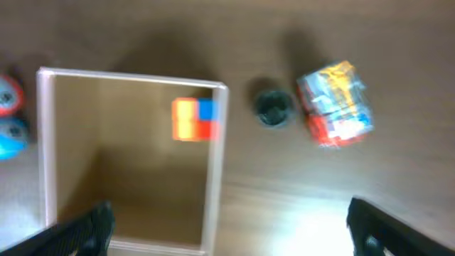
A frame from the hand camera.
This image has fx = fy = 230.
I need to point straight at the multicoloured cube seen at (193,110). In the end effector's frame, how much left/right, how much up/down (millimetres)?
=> left by 40; down by 28
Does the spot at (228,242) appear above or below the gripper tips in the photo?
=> below
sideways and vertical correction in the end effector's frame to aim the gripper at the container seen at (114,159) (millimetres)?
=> left by 168; down by 117
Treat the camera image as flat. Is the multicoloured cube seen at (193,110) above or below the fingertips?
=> above
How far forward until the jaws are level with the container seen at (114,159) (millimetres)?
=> 222
